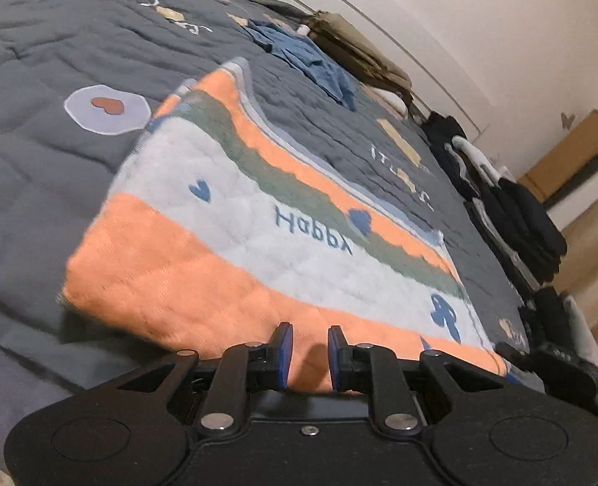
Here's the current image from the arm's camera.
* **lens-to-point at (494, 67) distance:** 1.45 metres.
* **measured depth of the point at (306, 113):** 0.44 metres.
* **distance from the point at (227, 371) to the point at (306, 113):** 0.43 metres.
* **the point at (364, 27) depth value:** 1.39 metres.
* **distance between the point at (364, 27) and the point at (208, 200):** 1.74 metres.
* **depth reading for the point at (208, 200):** 0.15 metres.
